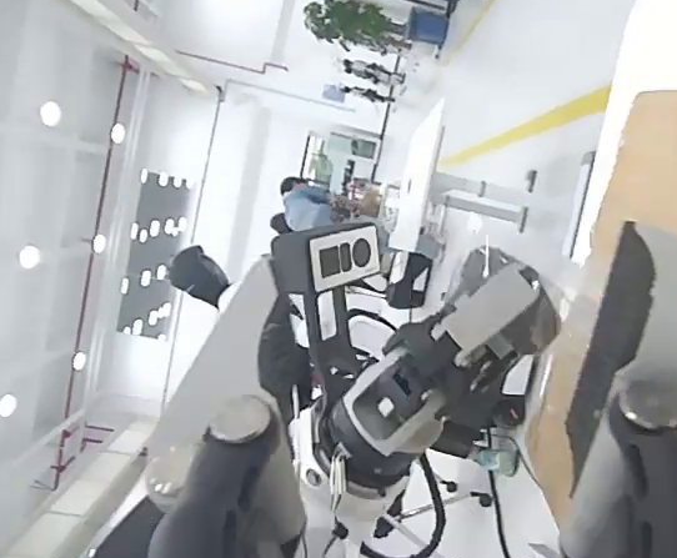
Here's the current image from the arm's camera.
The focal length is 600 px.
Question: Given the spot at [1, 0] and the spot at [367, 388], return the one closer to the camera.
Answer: the spot at [367, 388]

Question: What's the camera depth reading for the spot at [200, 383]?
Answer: 10 cm

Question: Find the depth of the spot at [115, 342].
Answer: 818 cm

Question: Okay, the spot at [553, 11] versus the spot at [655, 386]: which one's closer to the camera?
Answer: the spot at [655, 386]

